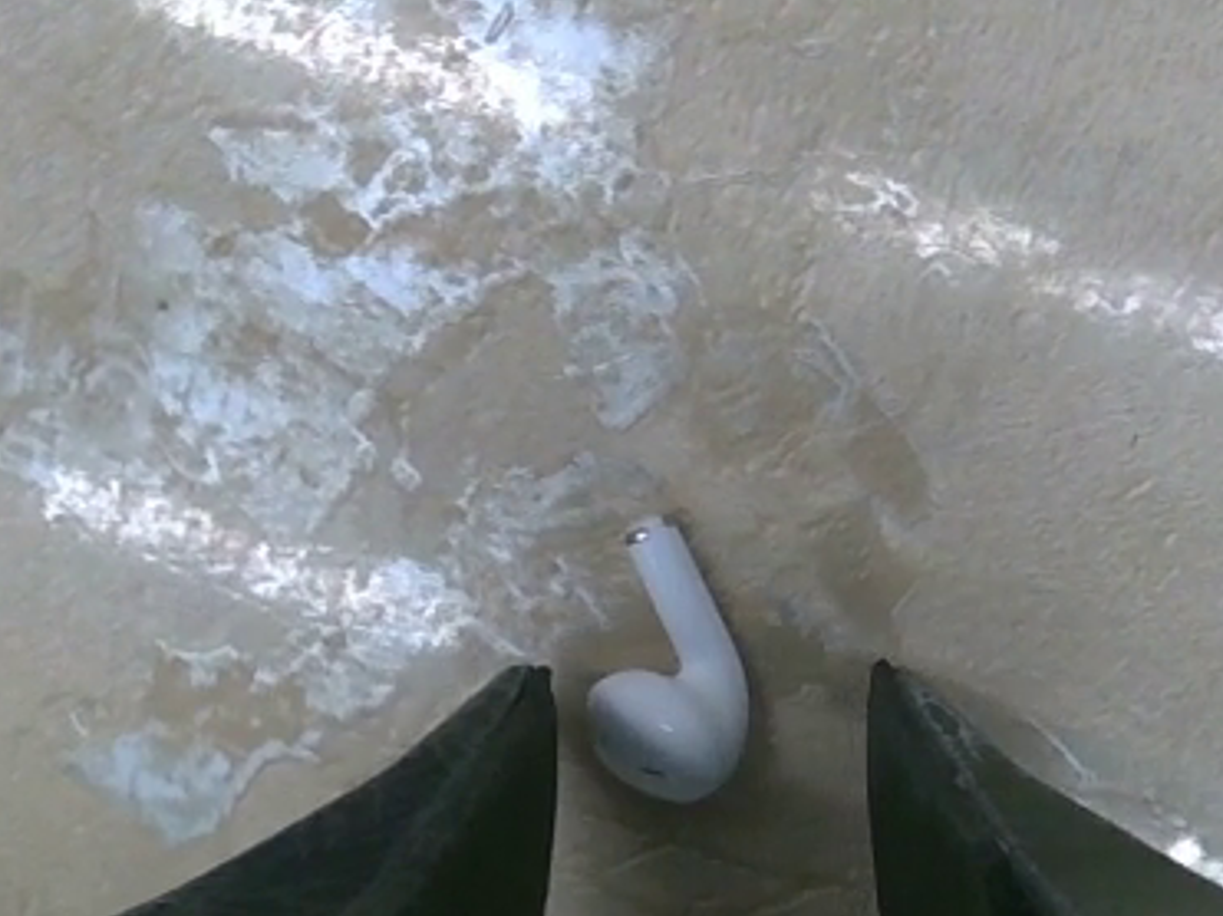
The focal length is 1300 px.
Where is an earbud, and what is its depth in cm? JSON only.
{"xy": [670, 733], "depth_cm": 15.1}
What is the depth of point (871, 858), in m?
0.155
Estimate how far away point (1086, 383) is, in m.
0.145
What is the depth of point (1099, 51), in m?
0.141
